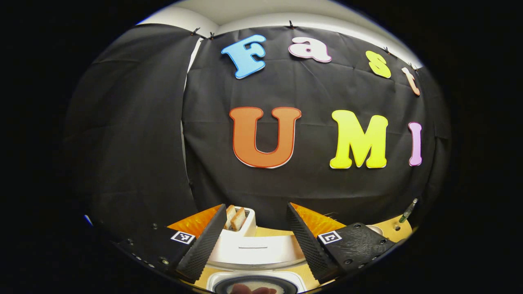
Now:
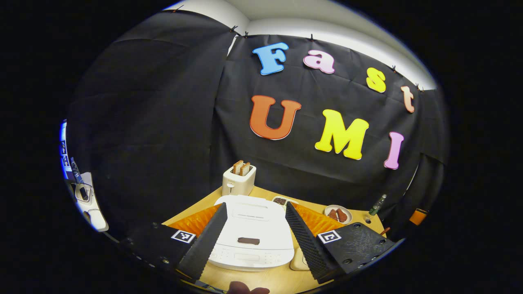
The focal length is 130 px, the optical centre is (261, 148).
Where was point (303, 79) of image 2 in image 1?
[295, 74]
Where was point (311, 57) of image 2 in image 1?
[297, 45]
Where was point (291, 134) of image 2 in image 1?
[295, 155]
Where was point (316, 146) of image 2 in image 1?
[332, 164]
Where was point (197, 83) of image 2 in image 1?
[155, 106]
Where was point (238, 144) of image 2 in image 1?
[224, 181]
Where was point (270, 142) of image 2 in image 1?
[267, 172]
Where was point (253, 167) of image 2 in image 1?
[250, 211]
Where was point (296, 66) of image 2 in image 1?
[280, 59]
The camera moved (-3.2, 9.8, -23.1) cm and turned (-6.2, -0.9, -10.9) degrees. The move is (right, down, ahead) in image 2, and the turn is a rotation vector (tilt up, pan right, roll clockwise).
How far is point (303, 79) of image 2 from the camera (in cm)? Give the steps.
Same point in image 1: (295, 74)
Lens distortion: too large to triangulate
Estimated depth ≈ 67.0 cm
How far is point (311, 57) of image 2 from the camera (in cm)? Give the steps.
Same point in image 1: (297, 45)
Lens distortion: too large to triangulate
Estimated depth ≈ 60.8 cm
